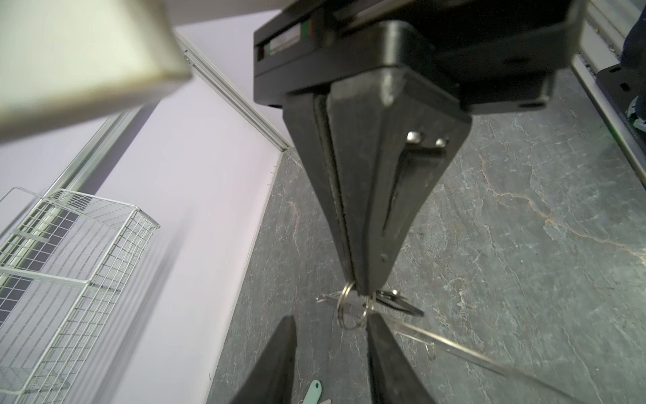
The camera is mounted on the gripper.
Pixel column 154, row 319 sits 19in from the camera.
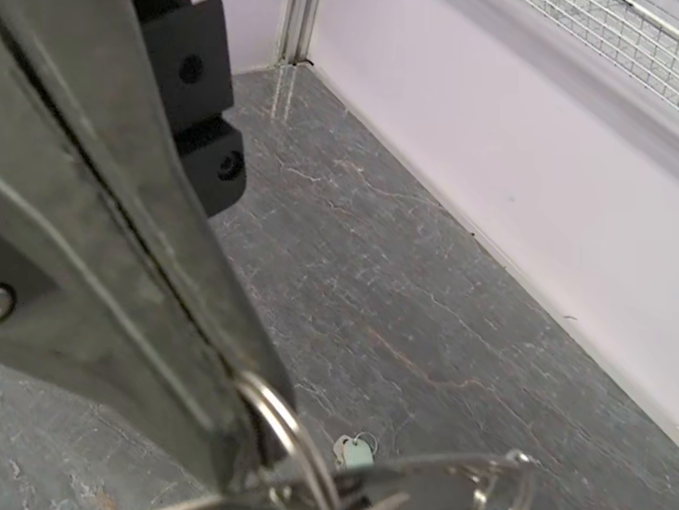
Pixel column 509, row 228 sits 28in from the camera.
